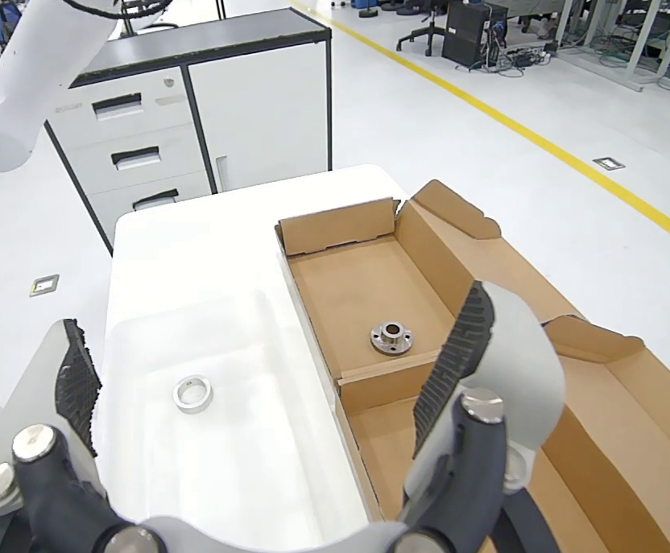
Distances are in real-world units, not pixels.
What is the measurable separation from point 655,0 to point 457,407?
3925 mm

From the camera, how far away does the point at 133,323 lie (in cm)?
56.1

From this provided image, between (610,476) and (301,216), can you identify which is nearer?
(610,476)

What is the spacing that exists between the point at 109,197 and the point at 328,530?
1051 mm

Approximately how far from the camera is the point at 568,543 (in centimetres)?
37.0

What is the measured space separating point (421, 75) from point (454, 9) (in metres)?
0.62

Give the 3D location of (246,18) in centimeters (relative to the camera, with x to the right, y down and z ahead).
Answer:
(-26.6, -76.9, 114.1)

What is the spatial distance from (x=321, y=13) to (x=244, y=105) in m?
4.55

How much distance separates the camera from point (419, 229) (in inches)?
25.89

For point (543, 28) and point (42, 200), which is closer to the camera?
point (42, 200)

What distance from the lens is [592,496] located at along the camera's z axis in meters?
0.38

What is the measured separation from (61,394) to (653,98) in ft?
12.56

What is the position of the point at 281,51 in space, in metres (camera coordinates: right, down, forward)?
(-0.138, -0.554, 0.960)

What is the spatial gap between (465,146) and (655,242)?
3.568 ft

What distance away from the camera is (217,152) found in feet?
3.50

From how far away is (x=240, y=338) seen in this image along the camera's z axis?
54.8 centimetres

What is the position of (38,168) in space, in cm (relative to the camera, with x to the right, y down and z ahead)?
(-203.1, -74.9, 241.8)

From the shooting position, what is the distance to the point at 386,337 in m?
0.53

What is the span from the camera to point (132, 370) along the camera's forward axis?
1.641ft

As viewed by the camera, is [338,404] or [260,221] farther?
[260,221]

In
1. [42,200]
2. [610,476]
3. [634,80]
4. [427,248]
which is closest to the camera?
[610,476]

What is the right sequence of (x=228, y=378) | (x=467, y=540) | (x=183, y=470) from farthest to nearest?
(x=228, y=378), (x=183, y=470), (x=467, y=540)

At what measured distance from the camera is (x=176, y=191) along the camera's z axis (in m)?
1.10
